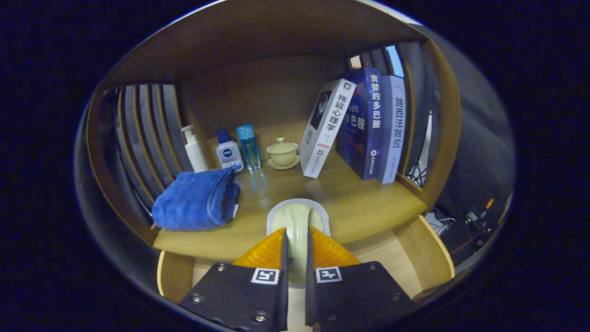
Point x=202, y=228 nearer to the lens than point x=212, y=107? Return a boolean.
True
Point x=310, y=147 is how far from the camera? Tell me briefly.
33.2 centimeters or so.
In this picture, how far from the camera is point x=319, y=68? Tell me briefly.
Roughly 34.6 centimeters from the viewpoint.
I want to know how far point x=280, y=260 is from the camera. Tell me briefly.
About 7.8 centimeters.
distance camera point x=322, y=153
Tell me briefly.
Around 30.9 centimeters.
